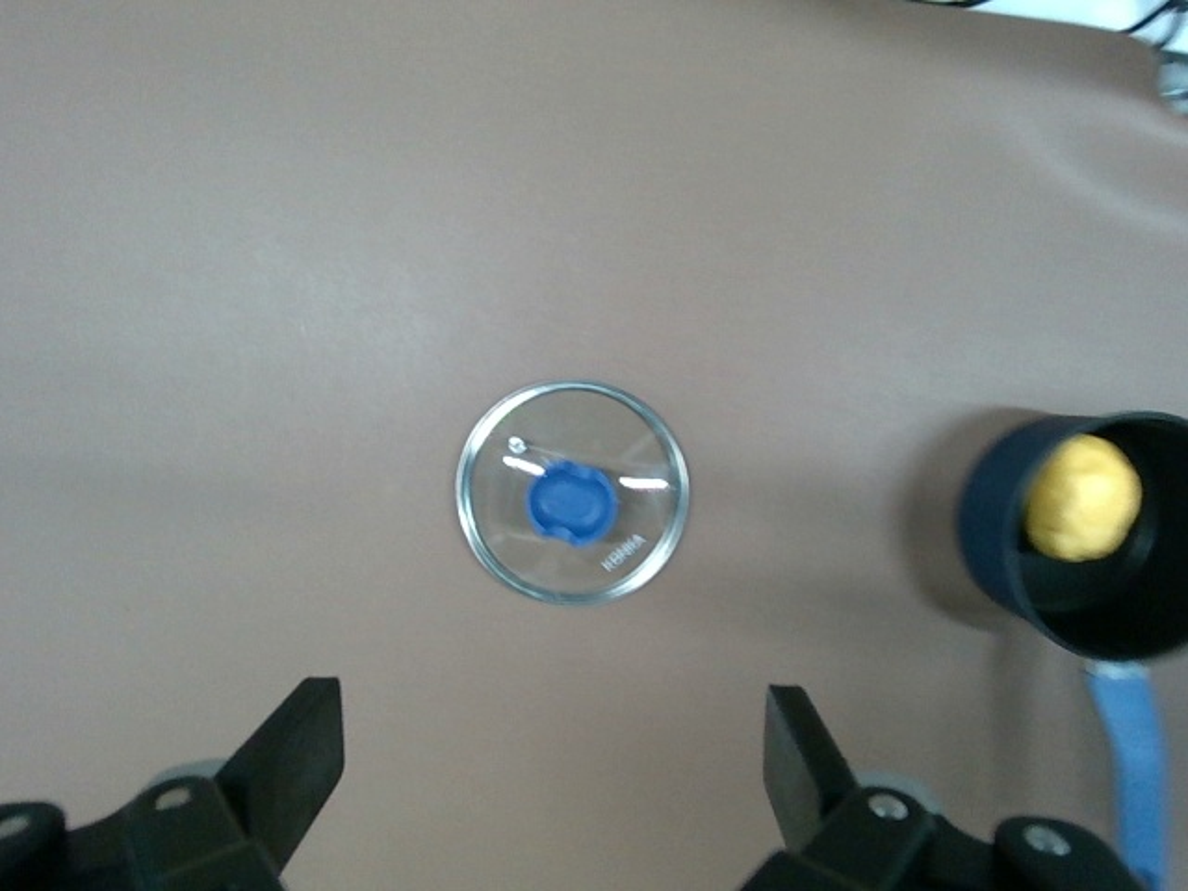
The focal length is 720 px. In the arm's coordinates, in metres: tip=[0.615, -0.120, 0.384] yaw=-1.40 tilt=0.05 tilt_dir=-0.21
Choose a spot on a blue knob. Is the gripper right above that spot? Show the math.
Blue knob: pixel (570, 496)
Where the gripper would land: (576, 527)
Error right in the picture ≈ -0.003 m
Error up in the picture ≈ 0.021 m
Picture right, in the arm's axes = (cos(yaw), sin(yaw)) = (cos(-1.40), sin(-1.40)) = (0.170, -0.985)
Picture up, in the arm's axes = (-sin(yaw), cos(yaw)) = (0.985, 0.170)
Move = error right · picture right + error up · picture up = -0.003 · (0.170, -0.985) + 0.021 · (0.985, 0.170) = (0.020, 0.007) m
Goal = tip + move = (0.615, -0.120) + (0.020, 0.007) = (0.635, -0.113) m
Distance to move = √(0.020² + 0.007²) = 0.021 m
Lined up (within 0.02 m)? 0.021 ≥ 0.02, so no
